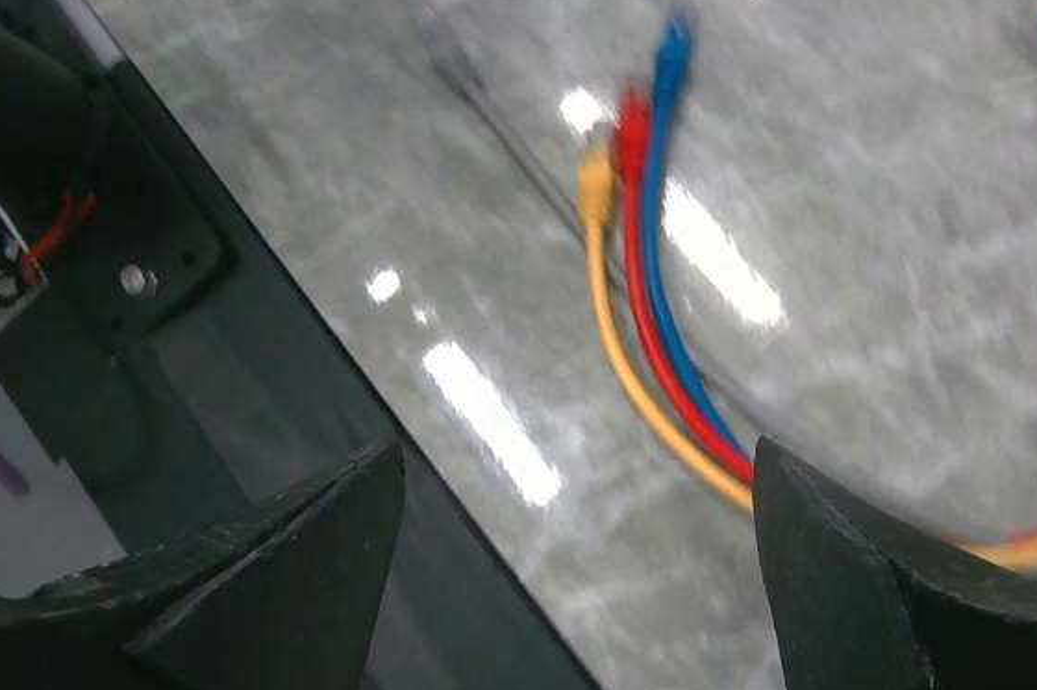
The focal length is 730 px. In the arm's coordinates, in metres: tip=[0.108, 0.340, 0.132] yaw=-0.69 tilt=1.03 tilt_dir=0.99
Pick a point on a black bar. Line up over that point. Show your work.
Black bar: at (484, 624)
Going straight down, the gripper lands at: (646, 466)
Error right in the picture ≈ -0.060 m
Error up in the picture ≈ -0.058 m
Picture right, in the arm's axes = (cos(yaw), sin(yaw)) = (cos(-0.69), sin(-0.69)) = (0.771, -0.637)
Picture up, in the arm's axes = (-sin(yaw), cos(yaw)) = (0.637, 0.771)
Move = error right × picture right + error up × picture up = -0.060 × (0.771, -0.637) + (-0.058) × (0.637, 0.771) = (-0.083, -0.006) m
Target = tip + move = (0.108, 0.340) + (-0.083, -0.006) = (0.025, 0.334) m
Distance to move = √((-0.083)² + (-0.006)²) = 0.083 m
Lined up before the move (within 0.02 m)? 0.083 ≥ 0.02, so no
